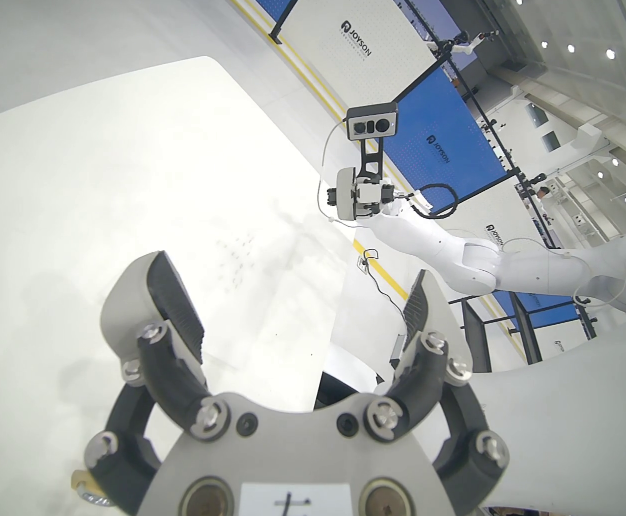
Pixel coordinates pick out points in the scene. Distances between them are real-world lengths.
- Distance, the spot at pixel x=261, y=19 to the spot at pixel x=99, y=172? Round it. Answer in a sentence.
- The vector from the spot at pixel x=261, y=19 to the spot at pixel x=99, y=172 has a length of 339 centimeters.
- Distance, the spot at pixel x=492, y=148 to the spot at pixel x=93, y=243? Round it. Answer in a sentence.
- The vector from the spot at pixel x=492, y=148 to the spot at pixel x=93, y=243 has a length of 363 centimeters.
- Distance, the spot at pixel x=294, y=74 to the spot at pixel x=475, y=14? Round it. Answer in a sentence.
- The vector from the spot at pixel x=294, y=74 to the spot at pixel x=475, y=14 has a length of 427 centimeters.
- Looking at this photo, what's the depth of the spot at pixel x=375, y=16? Round it. Answer in a sentence.
- The camera's distance to the spot at pixel x=375, y=16 comes out to 221 centimeters.
- Which is at less depth: the spot at pixel x=99, y=172 or the spot at pixel x=261, y=19? Answer in a sentence.
- Of the spot at pixel x=99, y=172 and the spot at pixel x=261, y=19, the one in front from the camera's view is the spot at pixel x=99, y=172.
- Quick sanity check: the spot at pixel x=93, y=243 more than 50 centimeters out from the camera? Return a boolean.
- False
- In this picture, how far from the camera is the spot at pixel x=475, y=14? Round it. Answer in a sentence.
- The distance between the lens and the spot at pixel x=475, y=14 is 405 centimeters.
